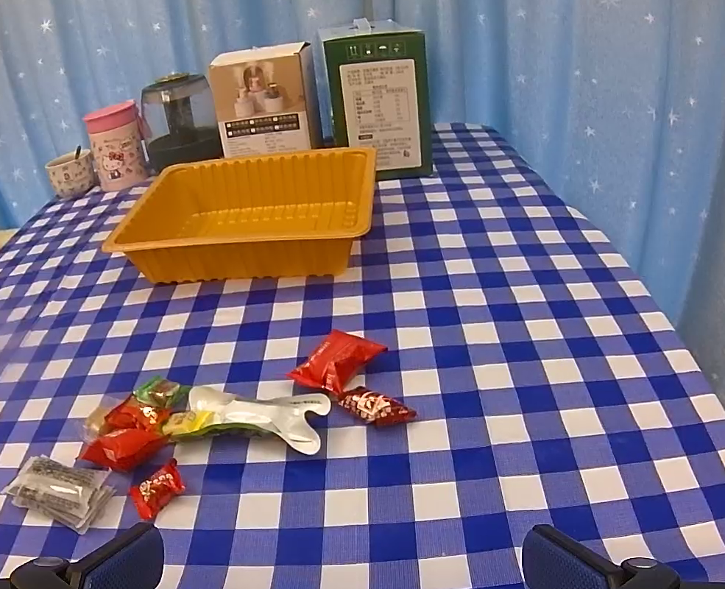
- Estimate how far from the lens point column 292, row 99 is.
- Approx. 0.747 meters.
- Estimate how far from the lens point column 427, row 169 is.
- Approx. 0.731 meters.
- Estimate how far from the lens point column 92, row 394 is.
- Approx. 0.427 meters.
